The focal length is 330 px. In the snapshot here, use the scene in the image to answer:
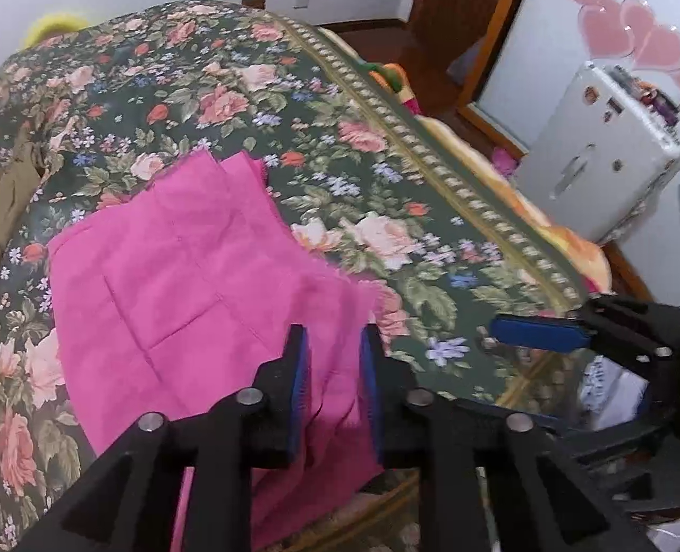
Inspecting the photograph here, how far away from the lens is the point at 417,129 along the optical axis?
35.4cm

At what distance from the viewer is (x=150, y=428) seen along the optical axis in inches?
2.52

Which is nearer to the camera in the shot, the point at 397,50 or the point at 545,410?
the point at 545,410

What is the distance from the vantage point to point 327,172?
28.6 centimetres

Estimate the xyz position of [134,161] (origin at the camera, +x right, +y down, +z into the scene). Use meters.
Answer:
(-0.207, -0.112, 0.267)

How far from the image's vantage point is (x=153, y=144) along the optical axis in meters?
0.277

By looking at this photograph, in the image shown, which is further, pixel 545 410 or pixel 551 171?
pixel 551 171

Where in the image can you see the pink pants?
(163,272)

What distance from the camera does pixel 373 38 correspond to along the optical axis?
1670 mm

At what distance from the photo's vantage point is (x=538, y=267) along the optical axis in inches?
10.07

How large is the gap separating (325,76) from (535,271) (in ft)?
1.131

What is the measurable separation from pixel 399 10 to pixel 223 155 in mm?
2341

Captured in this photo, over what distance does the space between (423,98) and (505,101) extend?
1.459 ft

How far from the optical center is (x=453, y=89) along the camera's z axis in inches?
57.87

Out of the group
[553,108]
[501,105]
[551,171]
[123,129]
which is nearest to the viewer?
[123,129]

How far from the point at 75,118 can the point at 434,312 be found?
0.417 meters

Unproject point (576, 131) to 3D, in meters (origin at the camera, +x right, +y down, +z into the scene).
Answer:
(0.661, -0.383, 0.662)

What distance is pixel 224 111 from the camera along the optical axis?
305 mm
